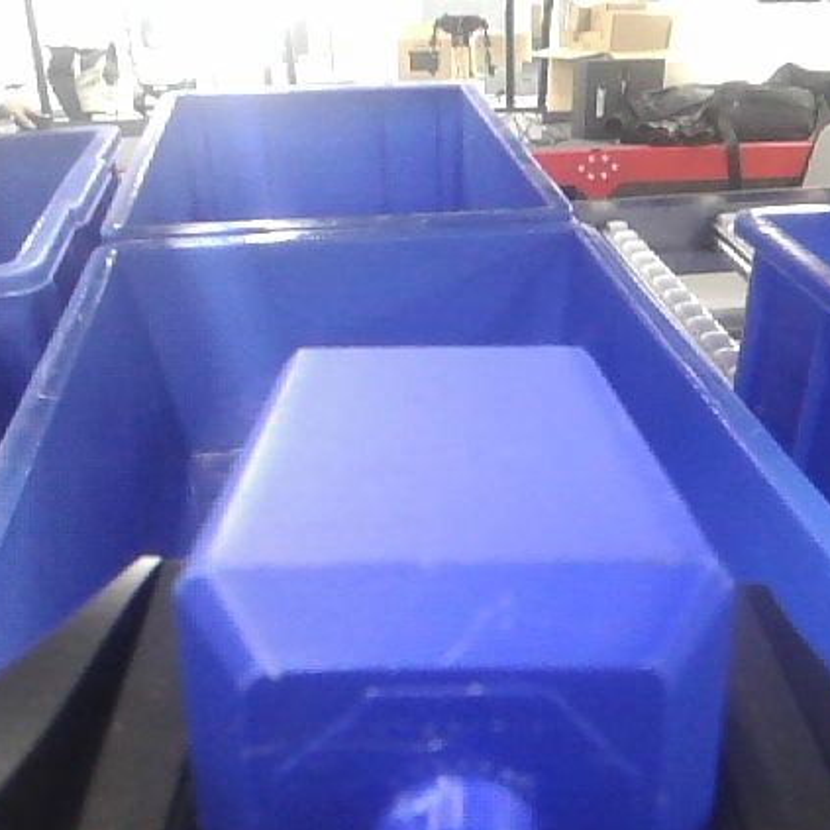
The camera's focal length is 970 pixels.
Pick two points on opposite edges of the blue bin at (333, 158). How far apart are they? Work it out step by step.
True size: about 33.8 cm
Edge pixels: (131, 167), (525, 150)
Apparent size = sqrt((525 - 131)^2 + (167 - 150)^2) = 394 px
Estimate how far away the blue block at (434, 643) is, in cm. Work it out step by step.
True size: about 4.2 cm
Edge pixels: (183, 643), (726, 643)
Apparent size = 726 - 183 = 543 px
Depth = focal length * true size / apparent size = 970 * 4.2 / 543 = 7.5 cm
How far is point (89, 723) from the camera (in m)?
0.087
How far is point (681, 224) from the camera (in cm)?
121.9
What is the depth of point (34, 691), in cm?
8.4
